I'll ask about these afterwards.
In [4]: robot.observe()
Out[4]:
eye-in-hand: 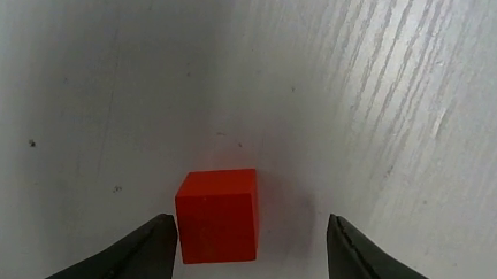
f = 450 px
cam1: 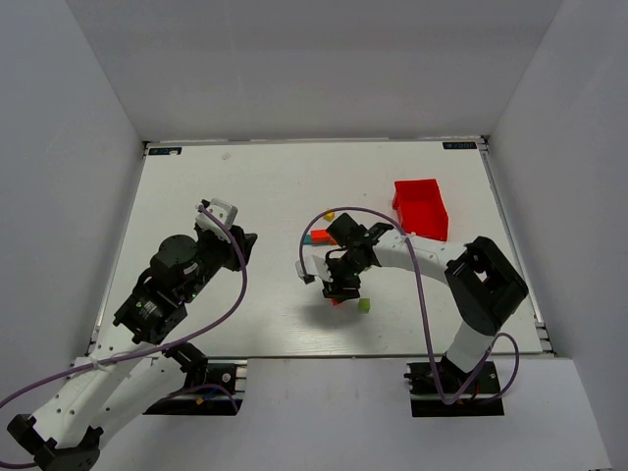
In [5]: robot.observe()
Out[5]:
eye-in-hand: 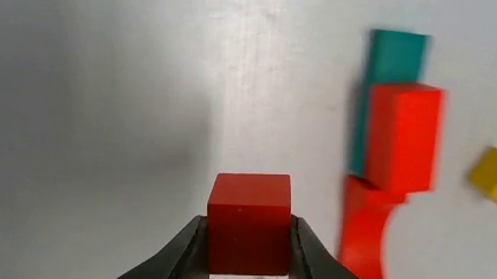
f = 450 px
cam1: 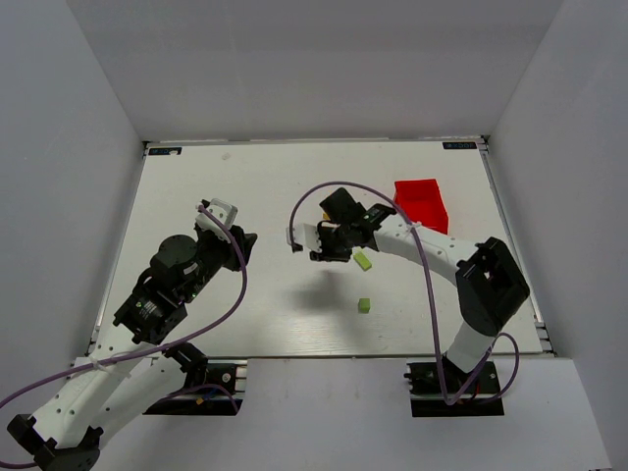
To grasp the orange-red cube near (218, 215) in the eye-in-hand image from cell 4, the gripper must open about 1 in.
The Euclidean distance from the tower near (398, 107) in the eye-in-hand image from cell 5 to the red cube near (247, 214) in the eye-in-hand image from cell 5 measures 4 in.
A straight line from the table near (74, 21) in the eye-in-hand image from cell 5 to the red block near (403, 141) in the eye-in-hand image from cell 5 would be 6 in long.
